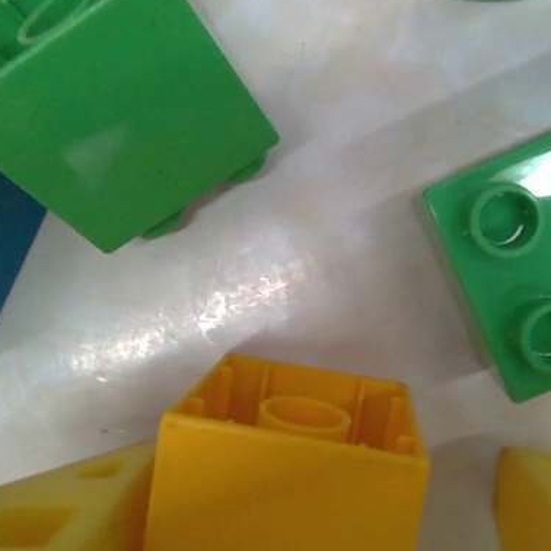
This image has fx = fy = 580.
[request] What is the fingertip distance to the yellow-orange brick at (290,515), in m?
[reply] About 0.031 m
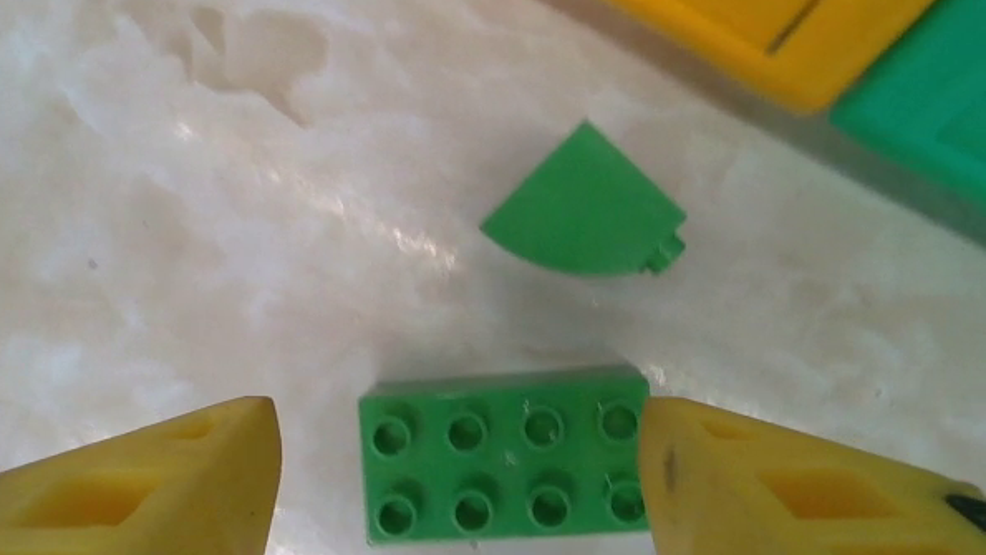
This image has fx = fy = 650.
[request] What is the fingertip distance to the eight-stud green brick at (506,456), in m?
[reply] About 0.051 m
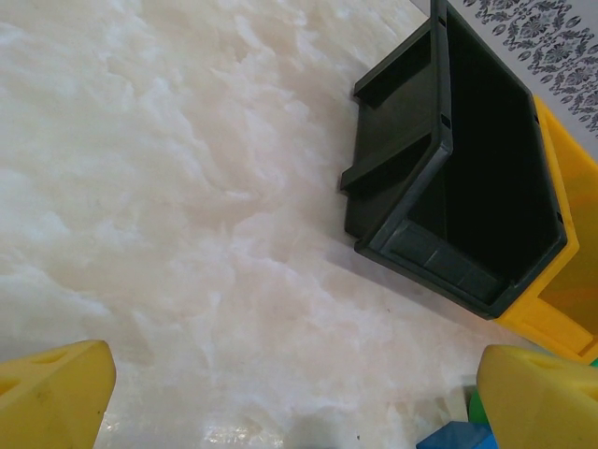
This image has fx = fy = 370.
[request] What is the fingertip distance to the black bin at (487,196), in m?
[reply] About 0.235 m
